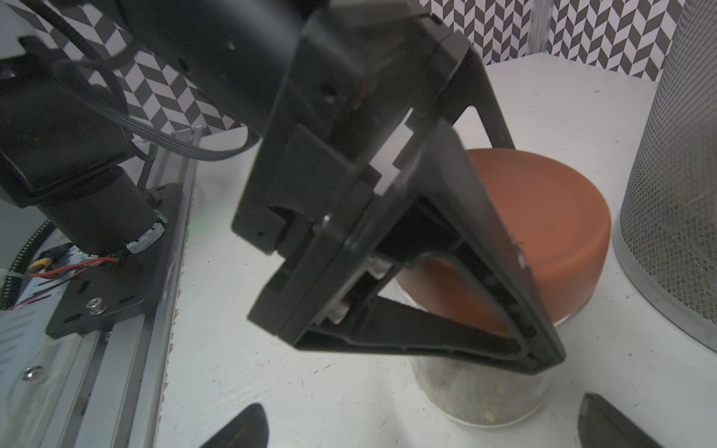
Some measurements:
Prompt: How far into the scene is the orange-lidded jar located at (x=555, y=225), counting from the camera?
Response: 0.096 m

Prompt: Estimate the camera's range to the spot at pixel (x=244, y=417).
Response: 0.090 m

Prompt: Tell me the distance between the camera and the spot at pixel (x=424, y=424).
Response: 0.154 m

Prompt: what's the real distance the orange-lidded jar located at (x=555, y=225) to the spot at pixel (x=244, y=417)
Response: 0.111 m

